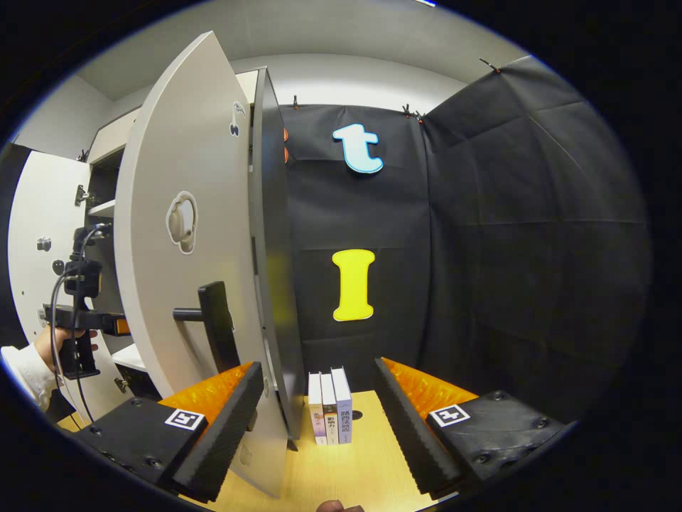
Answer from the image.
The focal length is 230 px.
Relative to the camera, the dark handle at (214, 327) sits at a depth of 11.7 centimeters.
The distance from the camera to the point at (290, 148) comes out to 84.9 centimeters.
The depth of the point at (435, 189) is 94.4 centimeters.
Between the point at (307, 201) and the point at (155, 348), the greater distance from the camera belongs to the point at (307, 201).
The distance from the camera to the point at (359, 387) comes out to 94.8 centimeters.
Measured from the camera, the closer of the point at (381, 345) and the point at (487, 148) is the point at (487, 148).
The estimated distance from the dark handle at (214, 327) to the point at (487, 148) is 94.6 centimeters.
